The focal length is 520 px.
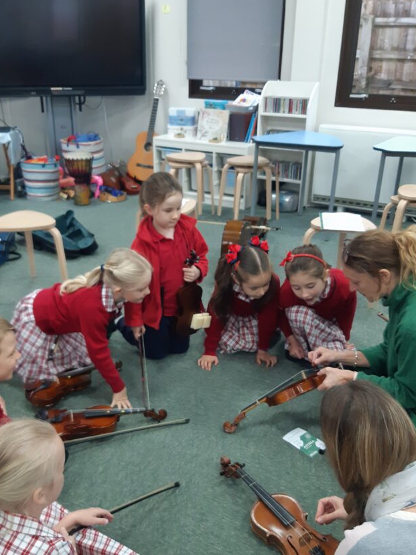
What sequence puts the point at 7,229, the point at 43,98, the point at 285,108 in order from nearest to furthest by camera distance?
the point at 7,229 < the point at 285,108 < the point at 43,98

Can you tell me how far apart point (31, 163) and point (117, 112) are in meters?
1.37

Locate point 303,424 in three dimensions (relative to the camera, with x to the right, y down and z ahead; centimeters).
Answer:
(41, 63, 222)

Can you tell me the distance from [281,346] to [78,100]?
4374mm

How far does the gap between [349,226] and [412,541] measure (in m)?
2.22

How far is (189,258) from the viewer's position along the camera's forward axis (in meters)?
2.66

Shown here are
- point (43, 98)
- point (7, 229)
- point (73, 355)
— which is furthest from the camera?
point (43, 98)

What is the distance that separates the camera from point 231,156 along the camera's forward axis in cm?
522

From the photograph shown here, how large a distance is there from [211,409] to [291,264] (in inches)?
28.9

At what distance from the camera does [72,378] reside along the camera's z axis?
91.8 inches

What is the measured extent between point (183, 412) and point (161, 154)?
3.66 m

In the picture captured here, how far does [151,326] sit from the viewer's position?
8.40ft

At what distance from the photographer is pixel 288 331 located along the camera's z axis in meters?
2.65

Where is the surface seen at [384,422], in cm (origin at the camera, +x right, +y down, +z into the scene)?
(36, 30, 105)

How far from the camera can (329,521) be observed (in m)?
1.47

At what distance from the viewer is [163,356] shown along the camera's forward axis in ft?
8.80

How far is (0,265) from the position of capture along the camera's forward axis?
148 inches

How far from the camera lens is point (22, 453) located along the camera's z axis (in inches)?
42.9

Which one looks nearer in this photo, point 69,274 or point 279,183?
point 69,274

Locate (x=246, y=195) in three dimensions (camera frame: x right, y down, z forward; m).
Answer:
(0.37, -0.80, 5.12)

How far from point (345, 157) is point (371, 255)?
3.26 metres

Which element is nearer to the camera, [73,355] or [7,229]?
[73,355]

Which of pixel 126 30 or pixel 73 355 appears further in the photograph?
pixel 126 30
